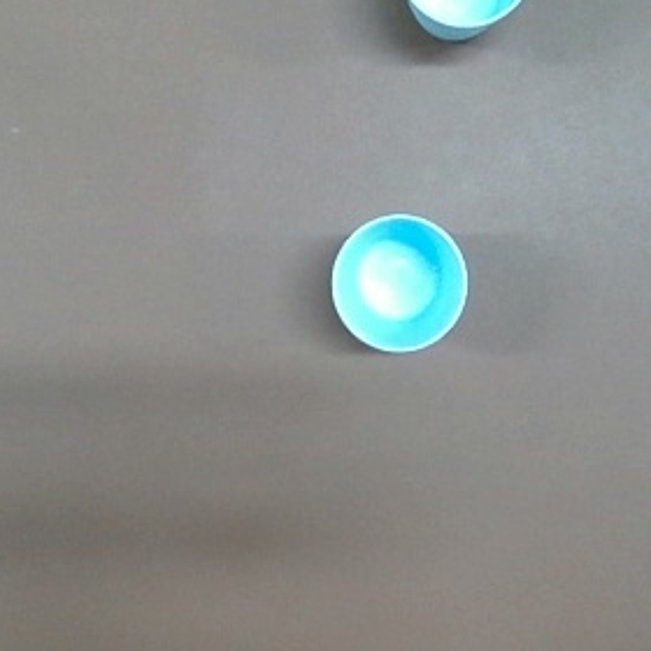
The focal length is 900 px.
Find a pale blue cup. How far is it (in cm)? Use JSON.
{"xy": [401, 268], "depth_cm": 58.8}
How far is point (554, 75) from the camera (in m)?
0.56
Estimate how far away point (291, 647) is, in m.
0.66
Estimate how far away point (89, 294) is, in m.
0.61
